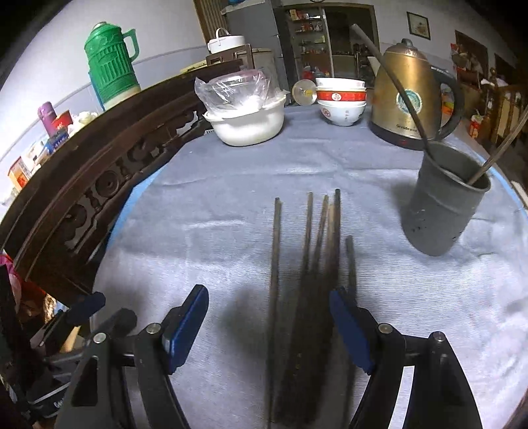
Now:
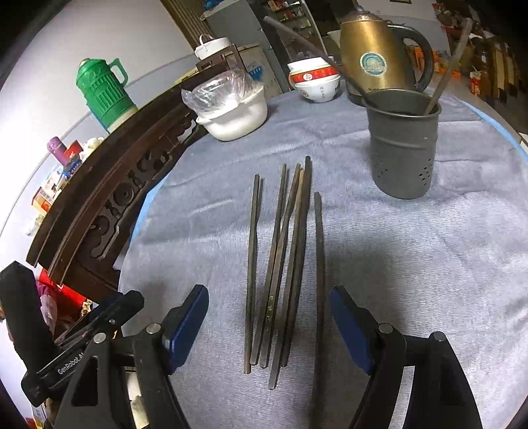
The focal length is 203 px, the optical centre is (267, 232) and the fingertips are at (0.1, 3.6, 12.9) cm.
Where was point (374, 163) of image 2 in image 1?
[406, 212]
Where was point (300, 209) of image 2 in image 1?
[331, 253]
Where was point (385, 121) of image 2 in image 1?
[440, 179]
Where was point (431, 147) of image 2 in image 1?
[469, 215]
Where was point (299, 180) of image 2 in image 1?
[328, 216]
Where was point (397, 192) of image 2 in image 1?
[426, 248]
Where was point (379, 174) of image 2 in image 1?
[415, 228]
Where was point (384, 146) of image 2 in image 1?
[432, 204]
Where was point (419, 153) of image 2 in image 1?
[459, 219]
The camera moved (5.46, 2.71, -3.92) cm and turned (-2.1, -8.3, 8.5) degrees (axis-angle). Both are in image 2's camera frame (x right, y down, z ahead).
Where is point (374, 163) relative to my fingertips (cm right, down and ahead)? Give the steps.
Same point in image 1: (406, 212)
Lens distortion: too large to triangulate
Depth by eye ≈ 18.7 cm
Right of the camera ≈ 11.5 cm
Down from the camera ≈ -7.5 cm
From the fingertips = (right, down, depth) − fingertips = (11.5, -7.5, 18.7) − (0.1, 3.6, 12.9) = (11.4, -11.1, 5.8) cm
Between the fingers? no
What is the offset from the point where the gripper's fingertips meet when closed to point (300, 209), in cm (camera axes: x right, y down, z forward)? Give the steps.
Same point in image 1: (331, 253)
Lens distortion: small
With the camera's turn undone = (331, 253) rotated by (2.1, 8.3, -8.5) degrees = (367, 234)
Parallax in x = 367 − 300 = 67 px
Pixels from centre = 367 − 267 = 100 px
Depth = (focal length × move right − pixels from centre × move ahead) / parallax = (203 × 5.46 − 100 × (-3.92)) / 67 = (1108.38 − (-392)) / 67 = 1500.38 / 67 = 22.4 cm
Right of the camera = (x − centre x) × depth / focal length = (300 − 267) × 22.4 / 203 = 3.6 cm
Down from the camera = (y − centre y) × depth / focal length = (209 − 232) × 22.4 / 203 = -2.5 cm
From the fingertips = (right, down, depth) − fingertips = (3.6, -2.5, 22.4) − (0.1, 3.6, 12.9) = (3.5, -6.1, 9.5) cm
Between the fingers? no
